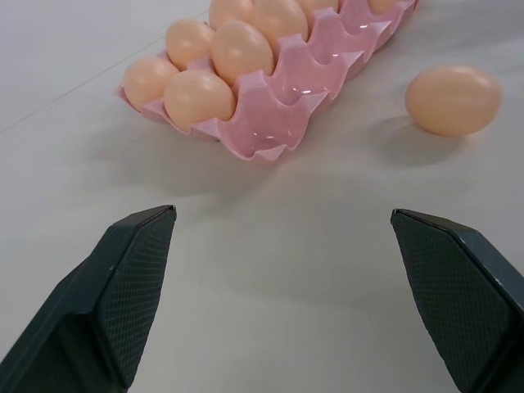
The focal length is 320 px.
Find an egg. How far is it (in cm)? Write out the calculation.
Pixel: (452, 101)
Opposite edges: (453, 66), (453, 135)
Size in the image = 135 - 66 = 69 px
Real size ≈ 3.5 cm
Distance from the camera = focal length × real size / size in the image = 320 × 3.5 / 69 = 16.2 cm
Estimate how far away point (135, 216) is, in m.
0.087
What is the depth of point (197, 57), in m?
0.204
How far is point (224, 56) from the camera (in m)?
0.189
